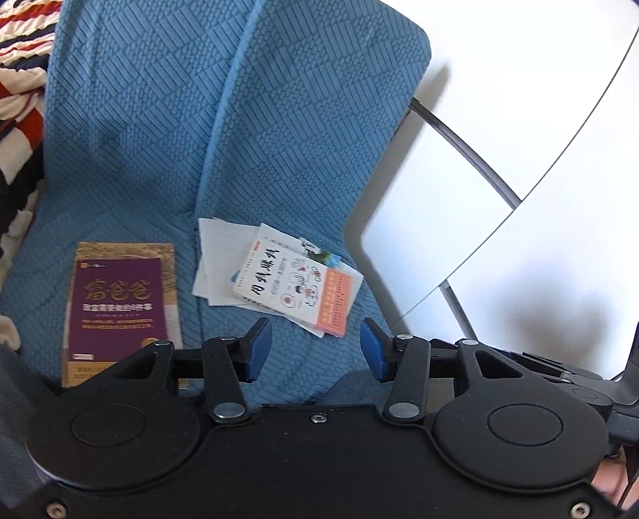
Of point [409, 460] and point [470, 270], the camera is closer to point [409, 460].
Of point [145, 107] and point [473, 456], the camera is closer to point [473, 456].
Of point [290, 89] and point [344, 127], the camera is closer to point [290, 89].
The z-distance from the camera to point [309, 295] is 54.3 cm.
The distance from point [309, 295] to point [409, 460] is 50.0 cm.
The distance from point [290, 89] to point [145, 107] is 28.5 cm.
